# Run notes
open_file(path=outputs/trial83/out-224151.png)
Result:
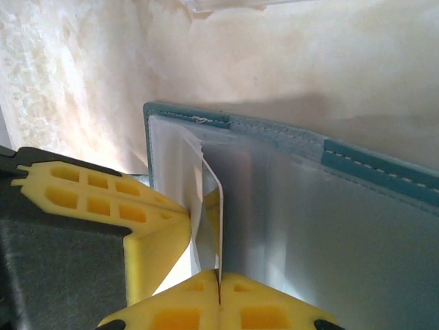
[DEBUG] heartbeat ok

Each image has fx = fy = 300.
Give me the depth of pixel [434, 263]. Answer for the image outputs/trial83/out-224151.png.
Around 0.070m.
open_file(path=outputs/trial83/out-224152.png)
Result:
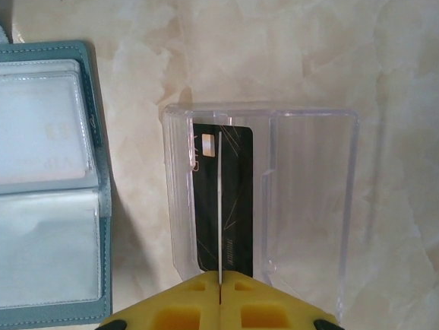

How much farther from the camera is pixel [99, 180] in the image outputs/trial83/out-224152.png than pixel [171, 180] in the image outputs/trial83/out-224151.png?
0.033m.
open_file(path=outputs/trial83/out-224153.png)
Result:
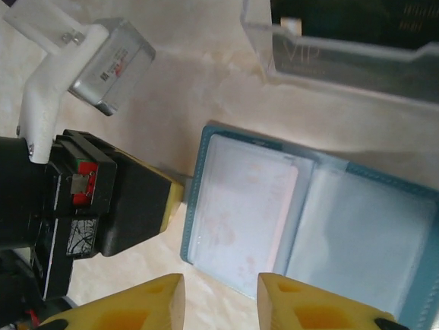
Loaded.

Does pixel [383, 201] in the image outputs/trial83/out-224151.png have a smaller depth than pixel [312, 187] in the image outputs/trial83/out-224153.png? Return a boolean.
True
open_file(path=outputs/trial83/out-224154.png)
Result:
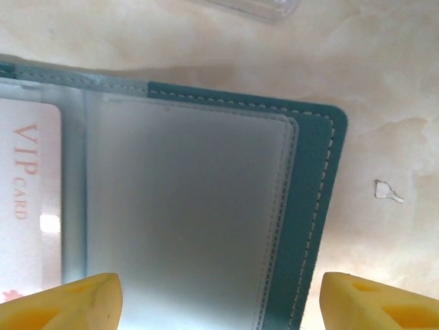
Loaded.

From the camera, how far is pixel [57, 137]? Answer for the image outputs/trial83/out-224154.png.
Around 0.089m.
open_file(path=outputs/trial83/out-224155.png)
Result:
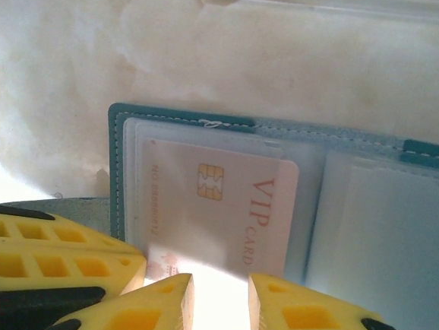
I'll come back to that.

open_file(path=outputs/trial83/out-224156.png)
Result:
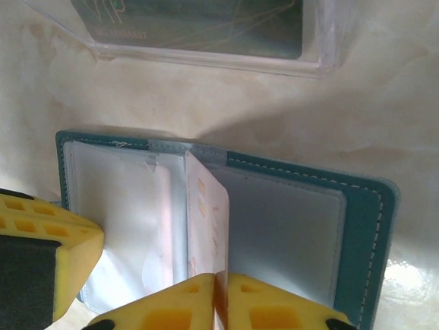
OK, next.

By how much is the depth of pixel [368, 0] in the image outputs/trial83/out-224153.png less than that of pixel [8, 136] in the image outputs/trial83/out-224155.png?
0.031m.
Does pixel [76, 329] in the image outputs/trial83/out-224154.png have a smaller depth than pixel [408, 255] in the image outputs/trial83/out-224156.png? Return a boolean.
True
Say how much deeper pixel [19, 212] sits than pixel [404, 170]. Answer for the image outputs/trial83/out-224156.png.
Around 0.024m.
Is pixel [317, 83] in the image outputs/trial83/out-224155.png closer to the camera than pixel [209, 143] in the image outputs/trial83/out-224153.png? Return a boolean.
True
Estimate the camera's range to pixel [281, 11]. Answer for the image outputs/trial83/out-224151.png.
Around 0.087m.
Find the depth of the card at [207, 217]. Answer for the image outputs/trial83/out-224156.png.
Around 0.101m.
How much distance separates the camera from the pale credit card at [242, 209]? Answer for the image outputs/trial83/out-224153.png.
Around 0.189m.
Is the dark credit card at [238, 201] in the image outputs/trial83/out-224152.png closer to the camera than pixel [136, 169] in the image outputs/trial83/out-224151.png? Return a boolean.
True
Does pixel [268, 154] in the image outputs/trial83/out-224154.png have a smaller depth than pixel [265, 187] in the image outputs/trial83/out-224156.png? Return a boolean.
True
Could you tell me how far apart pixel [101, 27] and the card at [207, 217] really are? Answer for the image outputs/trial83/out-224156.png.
Around 0.091m.
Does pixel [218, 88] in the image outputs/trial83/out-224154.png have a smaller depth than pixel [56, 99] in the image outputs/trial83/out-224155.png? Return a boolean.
True
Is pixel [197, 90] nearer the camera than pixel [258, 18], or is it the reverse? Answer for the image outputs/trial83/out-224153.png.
Pixel [258, 18].
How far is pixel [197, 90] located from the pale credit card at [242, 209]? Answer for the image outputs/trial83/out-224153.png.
Around 0.091m.
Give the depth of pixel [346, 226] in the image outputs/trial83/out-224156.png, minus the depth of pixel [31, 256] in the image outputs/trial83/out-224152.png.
-0.059m.
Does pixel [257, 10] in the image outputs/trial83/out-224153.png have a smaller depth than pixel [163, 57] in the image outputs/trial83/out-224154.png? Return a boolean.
False
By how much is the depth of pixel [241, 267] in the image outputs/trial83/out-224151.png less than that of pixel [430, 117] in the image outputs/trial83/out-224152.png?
0.064m.
